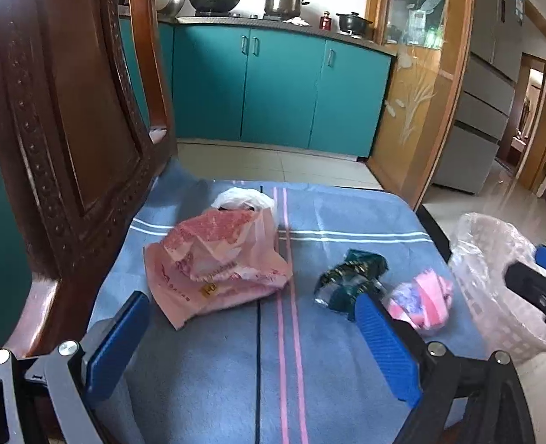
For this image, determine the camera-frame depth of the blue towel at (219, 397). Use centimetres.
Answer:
I'd estimate 17.1 cm.
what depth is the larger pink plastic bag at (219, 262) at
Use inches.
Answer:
I'd say 8.6 in.
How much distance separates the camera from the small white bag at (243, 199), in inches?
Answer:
About 11.3 in.
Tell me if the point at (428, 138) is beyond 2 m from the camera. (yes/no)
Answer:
no
